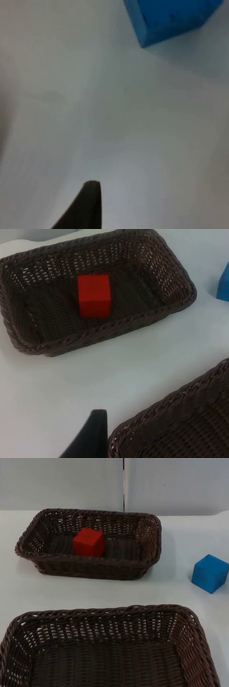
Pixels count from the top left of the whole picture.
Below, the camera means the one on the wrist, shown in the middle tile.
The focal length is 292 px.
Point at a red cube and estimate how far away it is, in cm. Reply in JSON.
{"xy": [95, 295], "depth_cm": 44.8}
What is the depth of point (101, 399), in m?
0.439
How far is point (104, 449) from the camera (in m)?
0.119
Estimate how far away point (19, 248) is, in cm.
58.4
